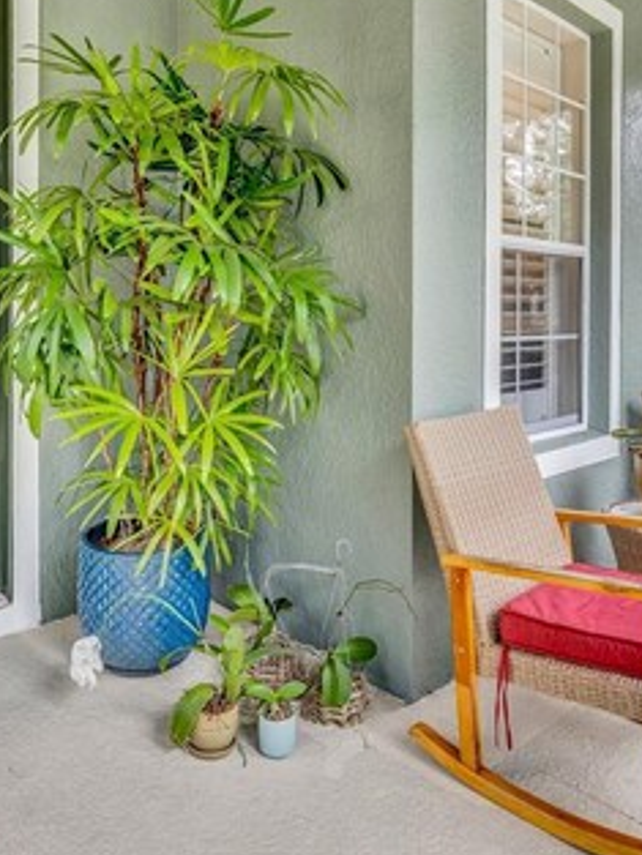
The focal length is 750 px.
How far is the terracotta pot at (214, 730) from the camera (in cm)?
191.5
